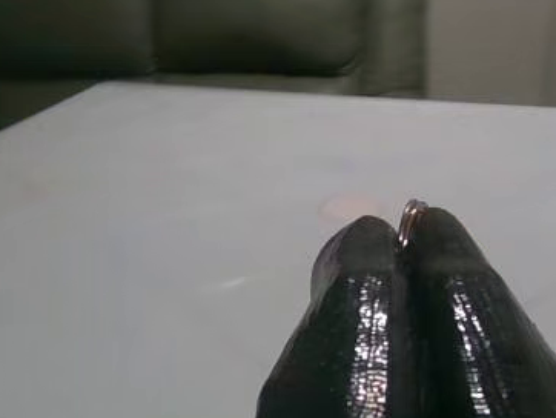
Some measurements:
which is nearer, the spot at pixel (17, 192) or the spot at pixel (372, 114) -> the spot at pixel (17, 192)
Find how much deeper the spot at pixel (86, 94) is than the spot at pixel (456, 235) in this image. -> about 0.836 metres
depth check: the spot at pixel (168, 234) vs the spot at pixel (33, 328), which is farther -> the spot at pixel (168, 234)
